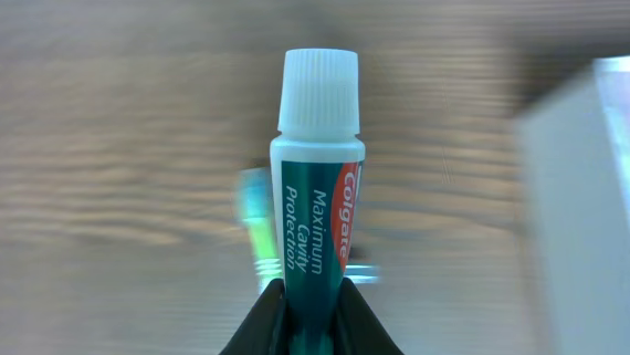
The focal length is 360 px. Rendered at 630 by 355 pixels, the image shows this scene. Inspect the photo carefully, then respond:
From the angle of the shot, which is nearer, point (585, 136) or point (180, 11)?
point (585, 136)

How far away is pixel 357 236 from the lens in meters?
0.243

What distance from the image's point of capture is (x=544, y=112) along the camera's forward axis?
22.0 centimetres

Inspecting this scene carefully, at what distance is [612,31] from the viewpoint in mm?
262

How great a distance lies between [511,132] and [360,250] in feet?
0.436

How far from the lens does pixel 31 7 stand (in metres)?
0.284

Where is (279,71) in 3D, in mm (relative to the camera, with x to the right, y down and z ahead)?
(-27, -79, 266)

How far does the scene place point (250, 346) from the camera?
0.060 meters

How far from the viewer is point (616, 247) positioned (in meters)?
0.171

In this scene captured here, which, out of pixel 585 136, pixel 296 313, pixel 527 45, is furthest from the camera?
pixel 527 45

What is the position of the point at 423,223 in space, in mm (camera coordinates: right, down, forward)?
(72, 31, 243)

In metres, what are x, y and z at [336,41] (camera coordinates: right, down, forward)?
(0.016, -0.102, 0.268)

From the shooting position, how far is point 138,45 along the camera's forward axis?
27.4 centimetres

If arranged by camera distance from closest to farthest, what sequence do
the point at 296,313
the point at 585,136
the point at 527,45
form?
the point at 296,313
the point at 585,136
the point at 527,45

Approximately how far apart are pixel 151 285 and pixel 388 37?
0.805 feet

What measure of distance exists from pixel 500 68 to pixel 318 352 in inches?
9.97

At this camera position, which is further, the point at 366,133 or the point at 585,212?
the point at 366,133

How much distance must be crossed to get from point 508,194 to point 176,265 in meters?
0.230

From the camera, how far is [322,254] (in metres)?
0.074

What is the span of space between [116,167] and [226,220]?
9.2cm

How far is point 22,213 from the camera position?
25.3cm

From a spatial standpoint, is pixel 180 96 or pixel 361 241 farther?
pixel 180 96

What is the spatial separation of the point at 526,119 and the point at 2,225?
1.237ft
